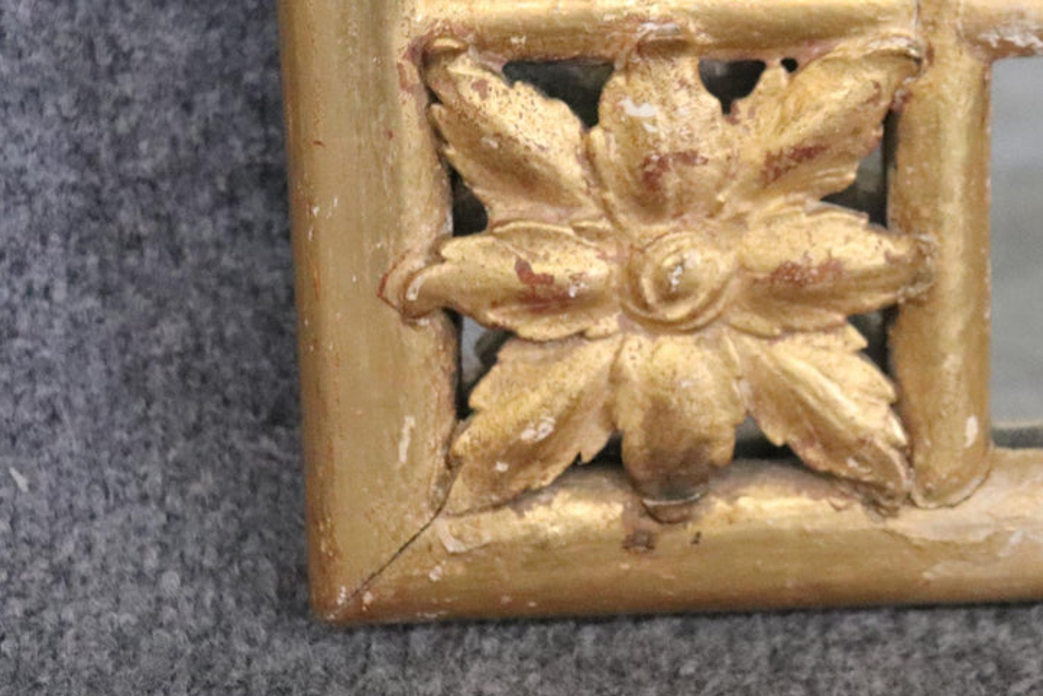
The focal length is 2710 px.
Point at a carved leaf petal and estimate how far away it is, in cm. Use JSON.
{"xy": [520, 281], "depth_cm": 52.4}
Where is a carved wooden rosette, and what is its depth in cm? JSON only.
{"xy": [669, 272], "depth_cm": 52.5}
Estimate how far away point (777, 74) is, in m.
0.525
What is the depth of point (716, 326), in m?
0.534
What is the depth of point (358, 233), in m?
0.524
